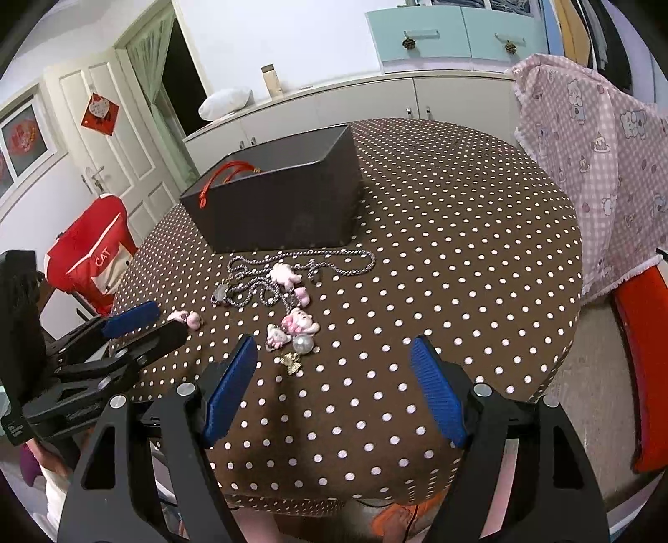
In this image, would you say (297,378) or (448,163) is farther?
(448,163)

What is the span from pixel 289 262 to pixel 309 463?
0.140 metres

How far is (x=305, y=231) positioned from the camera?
0.187 metres

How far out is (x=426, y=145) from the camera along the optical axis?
293 millimetres

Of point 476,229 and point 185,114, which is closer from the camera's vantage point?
point 476,229

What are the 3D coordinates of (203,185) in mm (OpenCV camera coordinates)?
(-126, -84, 218)

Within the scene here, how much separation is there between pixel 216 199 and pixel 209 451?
0.175 metres

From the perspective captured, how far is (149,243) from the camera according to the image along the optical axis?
0.321 meters

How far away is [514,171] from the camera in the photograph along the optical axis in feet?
0.668

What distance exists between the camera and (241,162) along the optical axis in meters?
0.199

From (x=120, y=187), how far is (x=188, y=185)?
0.774m

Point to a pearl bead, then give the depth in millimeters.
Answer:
[302,344], 133 millimeters

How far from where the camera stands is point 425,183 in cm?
22.6

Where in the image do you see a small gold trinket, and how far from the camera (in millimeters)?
(291, 361), 132 millimeters

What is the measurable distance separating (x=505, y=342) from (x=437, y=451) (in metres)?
0.064

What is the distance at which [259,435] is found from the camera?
0.107 meters

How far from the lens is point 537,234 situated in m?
0.145

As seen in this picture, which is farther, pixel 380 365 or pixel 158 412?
pixel 380 365

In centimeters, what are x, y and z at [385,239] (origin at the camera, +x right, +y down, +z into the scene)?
(3.7, -2.3, 18.3)
